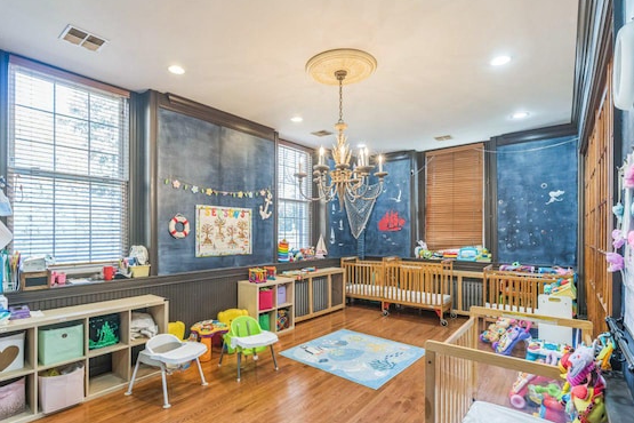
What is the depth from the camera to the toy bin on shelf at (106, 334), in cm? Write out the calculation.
Edges: (104, 315), (104, 347)
Real size across the view ≈ 27.1 cm
Apparent size = 347 - 315 = 32 px
Focal length ≈ 330 px
Distance = focal length × real size / apparent size = 330 × 27.1 / 32 = 279.5 cm
